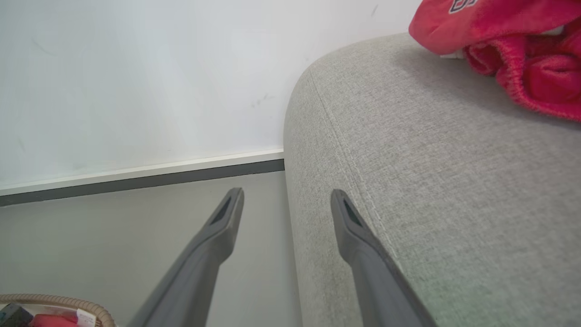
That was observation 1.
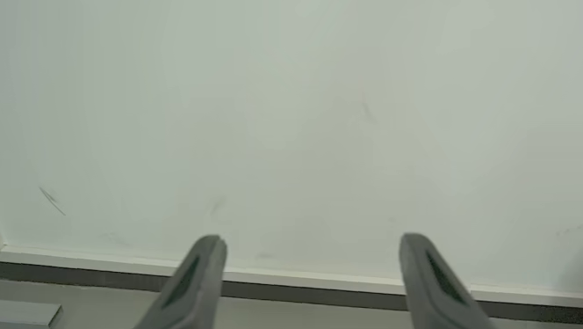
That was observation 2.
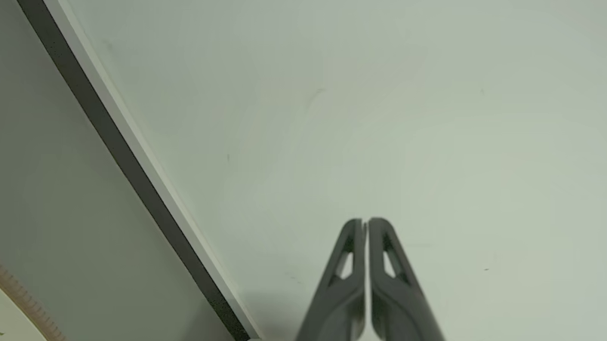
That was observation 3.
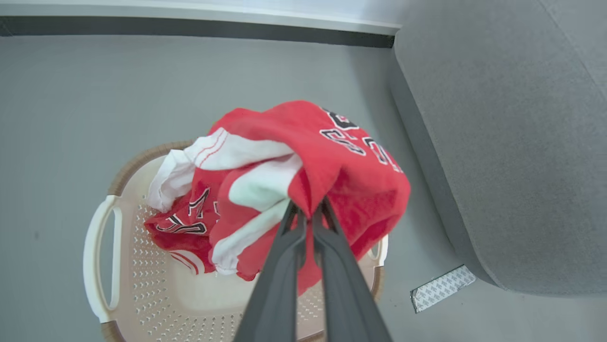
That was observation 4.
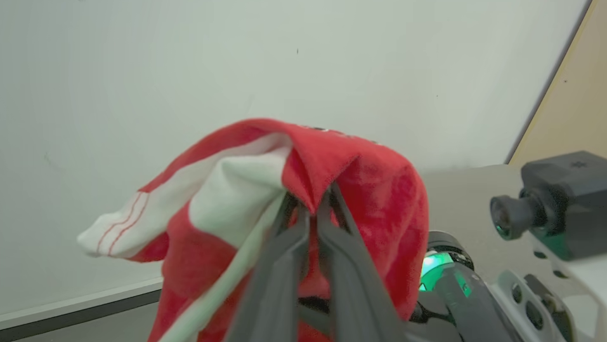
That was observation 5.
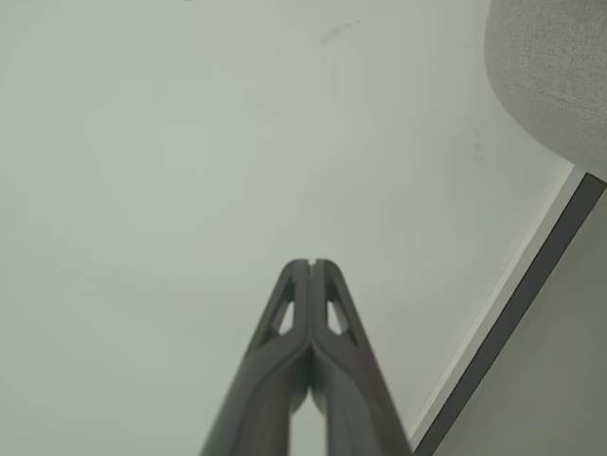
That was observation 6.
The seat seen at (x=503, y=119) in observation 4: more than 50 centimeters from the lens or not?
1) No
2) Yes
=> 1
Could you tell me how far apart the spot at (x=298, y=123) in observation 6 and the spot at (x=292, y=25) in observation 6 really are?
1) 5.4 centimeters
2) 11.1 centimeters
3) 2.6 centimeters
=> 2
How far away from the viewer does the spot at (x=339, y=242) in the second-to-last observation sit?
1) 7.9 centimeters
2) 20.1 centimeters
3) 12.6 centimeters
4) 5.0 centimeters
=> 1
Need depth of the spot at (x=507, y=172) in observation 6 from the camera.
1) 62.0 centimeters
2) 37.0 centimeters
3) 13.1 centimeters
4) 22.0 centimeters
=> 1
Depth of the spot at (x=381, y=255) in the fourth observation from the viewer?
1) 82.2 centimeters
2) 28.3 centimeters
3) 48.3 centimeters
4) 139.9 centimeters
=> 2
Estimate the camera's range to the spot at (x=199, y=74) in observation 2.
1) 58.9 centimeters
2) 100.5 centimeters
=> 1
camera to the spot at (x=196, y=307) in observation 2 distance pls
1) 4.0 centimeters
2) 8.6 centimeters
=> 2
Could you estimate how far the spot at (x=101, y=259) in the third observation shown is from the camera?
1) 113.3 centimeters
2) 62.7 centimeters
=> 2
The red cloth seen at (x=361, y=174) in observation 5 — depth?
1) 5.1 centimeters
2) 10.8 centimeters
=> 2
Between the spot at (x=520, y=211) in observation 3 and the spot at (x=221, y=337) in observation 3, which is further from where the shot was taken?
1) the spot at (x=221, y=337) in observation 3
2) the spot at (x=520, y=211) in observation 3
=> 1
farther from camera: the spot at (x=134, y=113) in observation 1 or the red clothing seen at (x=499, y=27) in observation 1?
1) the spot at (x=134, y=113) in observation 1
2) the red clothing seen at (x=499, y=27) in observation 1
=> 1
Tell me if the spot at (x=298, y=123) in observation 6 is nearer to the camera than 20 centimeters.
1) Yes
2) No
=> 2
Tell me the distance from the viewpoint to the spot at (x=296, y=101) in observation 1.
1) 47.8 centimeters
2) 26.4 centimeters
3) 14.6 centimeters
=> 2
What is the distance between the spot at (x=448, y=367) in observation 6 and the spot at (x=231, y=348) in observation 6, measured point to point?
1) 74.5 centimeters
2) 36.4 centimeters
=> 2
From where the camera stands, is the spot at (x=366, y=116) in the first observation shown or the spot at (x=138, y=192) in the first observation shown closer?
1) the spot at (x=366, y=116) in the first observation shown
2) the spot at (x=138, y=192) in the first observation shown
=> 1
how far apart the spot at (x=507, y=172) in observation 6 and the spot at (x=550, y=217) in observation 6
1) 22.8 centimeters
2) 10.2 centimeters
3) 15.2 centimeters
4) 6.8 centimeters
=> 2
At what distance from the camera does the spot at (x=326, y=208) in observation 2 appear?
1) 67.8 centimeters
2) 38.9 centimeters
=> 1
